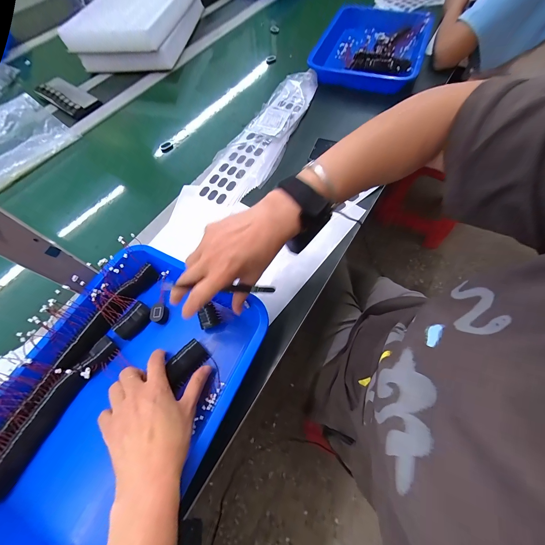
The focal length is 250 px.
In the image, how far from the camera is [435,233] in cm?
113.0

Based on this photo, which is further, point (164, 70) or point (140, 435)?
point (164, 70)

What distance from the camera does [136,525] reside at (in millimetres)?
189

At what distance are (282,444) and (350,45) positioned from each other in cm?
122.3

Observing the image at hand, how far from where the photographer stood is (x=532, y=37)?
0.59 m

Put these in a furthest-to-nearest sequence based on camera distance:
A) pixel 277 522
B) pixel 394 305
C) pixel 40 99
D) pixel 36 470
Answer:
pixel 277 522 > pixel 40 99 > pixel 394 305 > pixel 36 470

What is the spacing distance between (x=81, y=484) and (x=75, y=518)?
0.124 ft

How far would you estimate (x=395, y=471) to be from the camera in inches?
7.50

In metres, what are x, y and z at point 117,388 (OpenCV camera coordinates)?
(-0.180, 0.134, 0.285)

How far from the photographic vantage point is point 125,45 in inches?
25.96

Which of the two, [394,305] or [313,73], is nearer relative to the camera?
[394,305]

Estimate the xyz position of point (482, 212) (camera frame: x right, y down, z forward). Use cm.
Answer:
(22.7, -6.5, 26.5)

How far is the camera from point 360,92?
0.62 m

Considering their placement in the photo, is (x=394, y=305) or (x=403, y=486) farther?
(x=394, y=305)

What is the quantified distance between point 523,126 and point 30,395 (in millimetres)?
592

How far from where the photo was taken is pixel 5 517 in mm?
272

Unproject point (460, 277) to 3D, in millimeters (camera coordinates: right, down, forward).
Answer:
(843, 22, 1100)

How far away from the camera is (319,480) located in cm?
84.1

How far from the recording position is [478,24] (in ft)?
1.94

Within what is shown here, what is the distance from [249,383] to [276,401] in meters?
0.63

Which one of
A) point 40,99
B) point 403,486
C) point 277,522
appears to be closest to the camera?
point 403,486

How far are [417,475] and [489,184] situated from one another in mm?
259

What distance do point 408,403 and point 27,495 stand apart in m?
0.45
